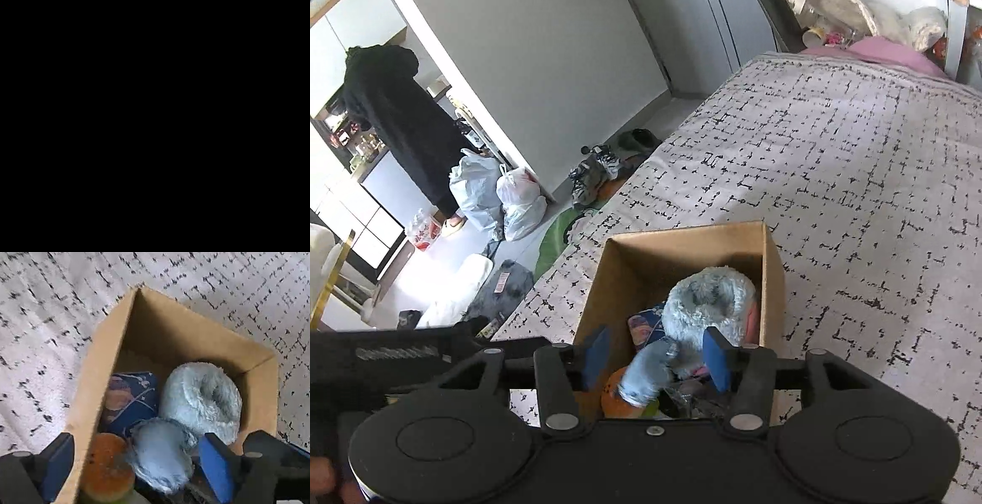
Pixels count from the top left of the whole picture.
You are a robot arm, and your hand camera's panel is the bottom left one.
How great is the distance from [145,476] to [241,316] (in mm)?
293

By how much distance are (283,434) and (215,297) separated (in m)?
0.205

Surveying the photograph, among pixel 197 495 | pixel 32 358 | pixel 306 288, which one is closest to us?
pixel 197 495

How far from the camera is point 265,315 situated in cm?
46.7

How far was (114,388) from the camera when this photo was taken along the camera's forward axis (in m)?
0.290

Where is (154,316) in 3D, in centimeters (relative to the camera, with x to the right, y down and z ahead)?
(0.0, -5.5, 29.6)

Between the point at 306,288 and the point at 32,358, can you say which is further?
the point at 306,288

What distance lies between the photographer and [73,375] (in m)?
0.314

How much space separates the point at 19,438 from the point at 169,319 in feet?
0.564

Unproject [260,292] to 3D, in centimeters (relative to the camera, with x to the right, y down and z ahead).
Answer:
(16.8, -13.4, 49.3)

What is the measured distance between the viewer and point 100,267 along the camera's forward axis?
37.1 centimetres

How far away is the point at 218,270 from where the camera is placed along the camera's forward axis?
468mm

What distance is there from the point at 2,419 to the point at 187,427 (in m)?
0.161

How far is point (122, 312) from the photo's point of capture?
263 millimetres

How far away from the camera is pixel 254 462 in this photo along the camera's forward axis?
9.6cm

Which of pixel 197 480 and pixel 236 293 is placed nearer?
pixel 197 480

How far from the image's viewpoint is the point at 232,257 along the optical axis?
0.493 meters

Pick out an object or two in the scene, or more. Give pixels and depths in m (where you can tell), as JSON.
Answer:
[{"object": "fluffy pale blue plush", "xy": [202, 396], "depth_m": 0.281}, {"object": "open cardboard box", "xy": [93, 384]}, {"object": "blue printed pack", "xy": [131, 396], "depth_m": 0.294}, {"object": "burger toy", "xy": [109, 466], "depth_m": 0.245}]
